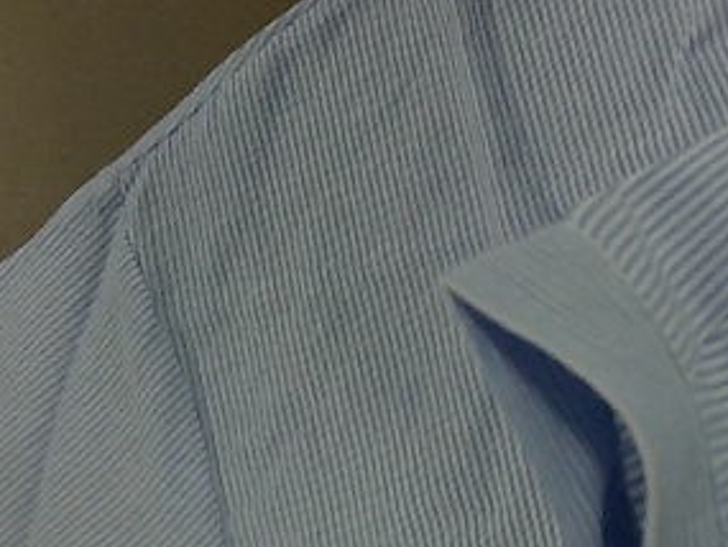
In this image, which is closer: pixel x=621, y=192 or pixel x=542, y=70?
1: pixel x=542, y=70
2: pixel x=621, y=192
2
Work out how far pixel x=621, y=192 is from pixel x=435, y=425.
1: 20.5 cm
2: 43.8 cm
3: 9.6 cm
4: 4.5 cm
3
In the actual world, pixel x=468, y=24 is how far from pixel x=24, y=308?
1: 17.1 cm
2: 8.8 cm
1
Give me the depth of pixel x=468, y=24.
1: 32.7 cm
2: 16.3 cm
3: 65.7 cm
1
